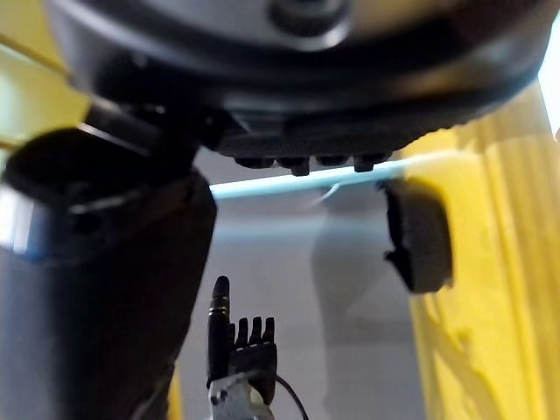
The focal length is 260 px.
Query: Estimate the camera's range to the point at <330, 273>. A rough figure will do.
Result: Close to 62 cm.
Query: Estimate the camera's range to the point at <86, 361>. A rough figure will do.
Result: Close to 5 cm.
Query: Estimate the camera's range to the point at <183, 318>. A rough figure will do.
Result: Close to 7 cm.
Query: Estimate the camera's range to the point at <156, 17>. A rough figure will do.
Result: Close to 4 cm.
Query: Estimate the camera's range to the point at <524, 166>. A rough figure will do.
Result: Close to 17 cm.
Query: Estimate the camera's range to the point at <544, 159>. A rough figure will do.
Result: Close to 15 cm.
